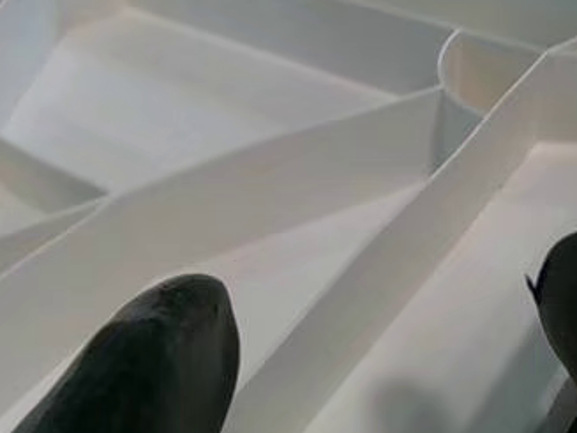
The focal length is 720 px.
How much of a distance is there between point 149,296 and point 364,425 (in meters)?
0.09

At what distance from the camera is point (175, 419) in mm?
75

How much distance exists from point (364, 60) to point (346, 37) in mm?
10

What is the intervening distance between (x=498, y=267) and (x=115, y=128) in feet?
0.47

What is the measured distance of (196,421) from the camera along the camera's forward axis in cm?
8.3

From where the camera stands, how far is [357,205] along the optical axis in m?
0.21

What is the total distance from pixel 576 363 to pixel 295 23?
198mm

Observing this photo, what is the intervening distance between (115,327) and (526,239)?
0.14m

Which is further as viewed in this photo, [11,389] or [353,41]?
[353,41]

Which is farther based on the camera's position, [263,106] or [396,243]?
[263,106]

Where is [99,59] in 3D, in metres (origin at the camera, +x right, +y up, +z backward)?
(-0.076, 0.064, -0.297)

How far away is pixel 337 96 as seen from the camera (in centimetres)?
25.8

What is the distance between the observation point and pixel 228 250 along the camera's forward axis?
0.670 feet

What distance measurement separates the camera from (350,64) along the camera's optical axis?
0.26m

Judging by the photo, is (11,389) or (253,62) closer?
(11,389)

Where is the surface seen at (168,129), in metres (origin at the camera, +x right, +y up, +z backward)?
(-0.041, 0.030, -0.255)

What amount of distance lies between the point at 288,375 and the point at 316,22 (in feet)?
0.48

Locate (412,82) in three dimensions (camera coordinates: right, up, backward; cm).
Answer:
(4.3, 4.6, -24.5)

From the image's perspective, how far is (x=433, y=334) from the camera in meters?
0.18

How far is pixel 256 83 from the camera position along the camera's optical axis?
27.0cm

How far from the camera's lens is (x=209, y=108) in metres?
0.26
